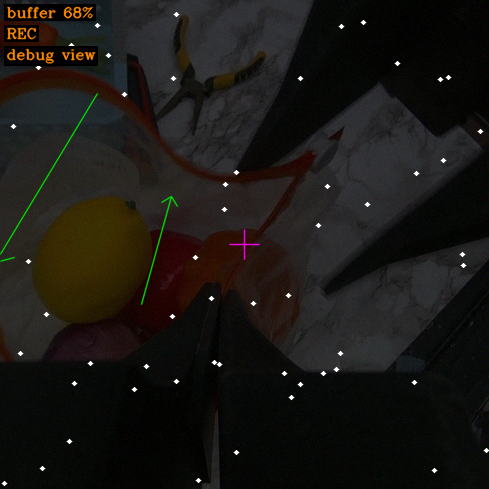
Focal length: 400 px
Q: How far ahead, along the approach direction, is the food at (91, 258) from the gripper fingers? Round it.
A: About 2 in.
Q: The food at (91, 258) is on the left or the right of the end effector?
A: Left.
